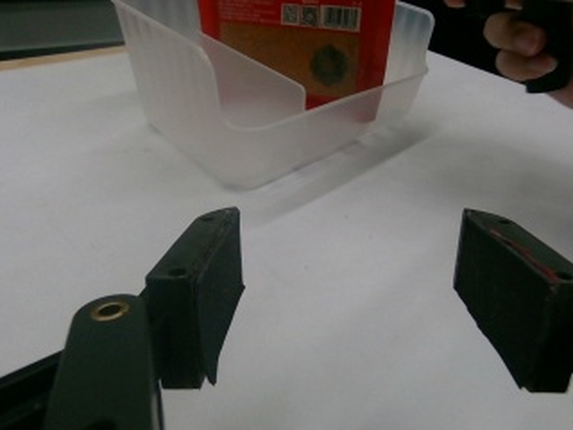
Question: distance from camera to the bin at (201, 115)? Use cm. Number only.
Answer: 24.1

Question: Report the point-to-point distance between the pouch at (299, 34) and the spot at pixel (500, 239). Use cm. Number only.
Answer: 26.5

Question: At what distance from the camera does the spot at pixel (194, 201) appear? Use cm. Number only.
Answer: 25.7

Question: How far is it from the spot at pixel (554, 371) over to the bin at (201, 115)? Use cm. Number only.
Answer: 21.9

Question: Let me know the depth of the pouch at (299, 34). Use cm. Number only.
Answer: 30.0

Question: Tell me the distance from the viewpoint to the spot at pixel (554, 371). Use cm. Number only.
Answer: 6.9

